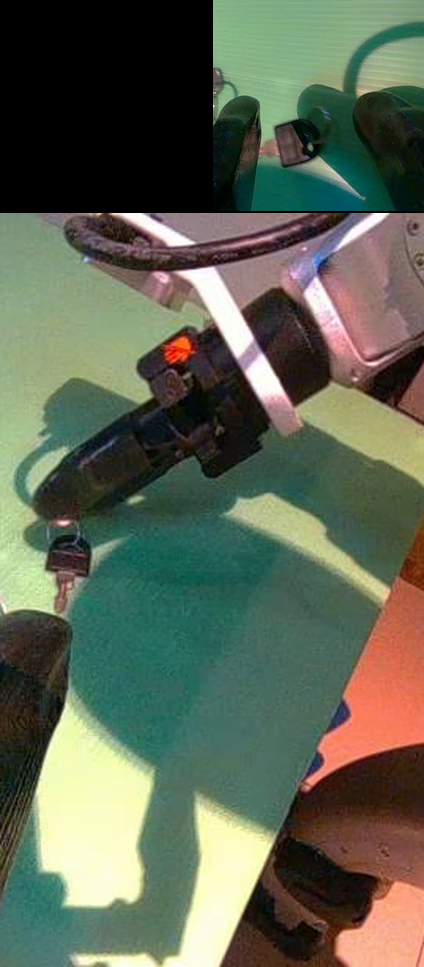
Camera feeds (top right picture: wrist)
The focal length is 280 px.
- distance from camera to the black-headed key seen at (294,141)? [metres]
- ~0.118 metres.
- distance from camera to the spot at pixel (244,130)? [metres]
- ~0.076 metres.
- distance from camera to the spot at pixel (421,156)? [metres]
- ~0.070 metres.
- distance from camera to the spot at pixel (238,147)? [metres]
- ~0.070 metres.
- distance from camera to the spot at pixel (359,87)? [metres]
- ~0.115 metres.
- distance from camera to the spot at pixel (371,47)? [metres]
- ~0.113 metres.
